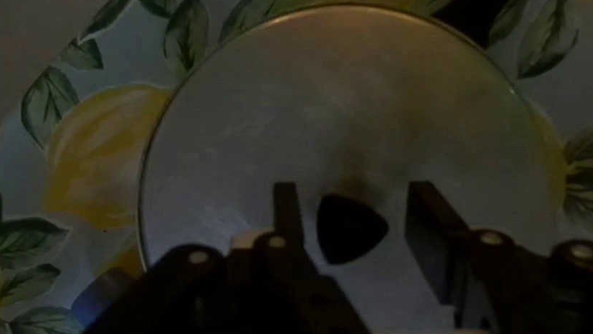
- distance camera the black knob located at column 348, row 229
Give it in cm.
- 17.8 centimeters
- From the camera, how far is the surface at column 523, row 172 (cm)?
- 18.0 centimeters
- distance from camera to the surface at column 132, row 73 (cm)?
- 27.0 centimeters
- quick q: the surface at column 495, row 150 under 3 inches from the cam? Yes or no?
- no
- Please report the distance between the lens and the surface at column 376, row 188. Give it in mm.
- 179 millimeters
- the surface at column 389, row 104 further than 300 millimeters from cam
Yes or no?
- no
